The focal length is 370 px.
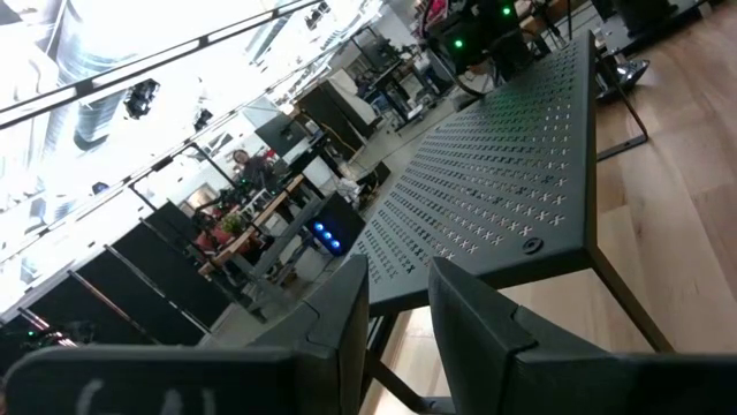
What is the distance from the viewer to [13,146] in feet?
7.321

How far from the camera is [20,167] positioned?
2.383 metres

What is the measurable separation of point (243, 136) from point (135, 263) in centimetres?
153.4

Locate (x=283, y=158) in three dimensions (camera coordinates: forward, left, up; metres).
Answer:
(3.436, 0.806, 0.488)

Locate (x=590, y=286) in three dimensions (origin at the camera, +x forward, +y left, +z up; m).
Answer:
(0.308, -0.182, -0.062)

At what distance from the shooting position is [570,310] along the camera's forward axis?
0.305 meters

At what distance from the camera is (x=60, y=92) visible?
6.817 ft

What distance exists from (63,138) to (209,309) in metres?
1.869

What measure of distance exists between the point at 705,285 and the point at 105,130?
349.7 centimetres

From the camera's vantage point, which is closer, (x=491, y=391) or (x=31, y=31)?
(x=491, y=391)

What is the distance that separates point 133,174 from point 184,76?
3.268ft

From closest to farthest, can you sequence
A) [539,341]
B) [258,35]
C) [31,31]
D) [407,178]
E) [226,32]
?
[539,341] → [407,178] → [31,31] → [226,32] → [258,35]

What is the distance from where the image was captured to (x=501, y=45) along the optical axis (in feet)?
1.658

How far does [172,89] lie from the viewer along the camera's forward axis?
3151 mm

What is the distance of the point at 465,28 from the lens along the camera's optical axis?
0.489 meters

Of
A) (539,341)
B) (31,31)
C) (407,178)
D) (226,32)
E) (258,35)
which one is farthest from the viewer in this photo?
(258,35)

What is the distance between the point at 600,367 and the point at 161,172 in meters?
3.829

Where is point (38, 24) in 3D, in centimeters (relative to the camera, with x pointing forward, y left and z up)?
(174.2, 156.7, 87.9)

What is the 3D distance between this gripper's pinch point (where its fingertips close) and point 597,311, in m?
0.249

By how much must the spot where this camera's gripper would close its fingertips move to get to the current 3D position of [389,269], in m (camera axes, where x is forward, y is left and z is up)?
(0.168, -0.004, -0.024)

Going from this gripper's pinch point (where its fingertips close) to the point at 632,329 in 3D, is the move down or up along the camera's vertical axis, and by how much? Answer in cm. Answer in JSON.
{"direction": "down", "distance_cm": 6.3}

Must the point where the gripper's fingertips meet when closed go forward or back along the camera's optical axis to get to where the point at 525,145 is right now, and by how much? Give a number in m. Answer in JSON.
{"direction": "forward", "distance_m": 0.151}

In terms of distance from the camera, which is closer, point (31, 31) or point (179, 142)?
point (31, 31)

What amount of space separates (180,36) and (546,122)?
2.994 meters

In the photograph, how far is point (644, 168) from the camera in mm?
363

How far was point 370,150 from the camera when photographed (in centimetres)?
360.3

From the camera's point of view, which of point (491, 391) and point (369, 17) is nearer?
point (491, 391)
